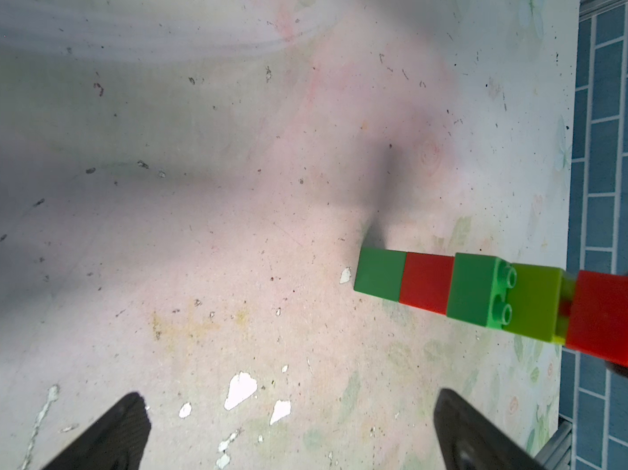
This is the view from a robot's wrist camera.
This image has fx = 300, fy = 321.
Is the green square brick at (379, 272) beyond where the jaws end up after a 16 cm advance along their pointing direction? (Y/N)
N.
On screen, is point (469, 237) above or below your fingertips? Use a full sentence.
In the 2D image, point (469, 237) is above the fingertips.
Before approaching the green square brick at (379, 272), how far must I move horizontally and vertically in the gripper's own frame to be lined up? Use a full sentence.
The sideways and vertical offset from the gripper's axis to the green square brick at (379, 272) is 6.2 cm right and 3.1 cm down.
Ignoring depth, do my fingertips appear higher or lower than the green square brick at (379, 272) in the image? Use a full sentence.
The fingertips are lower in the image.
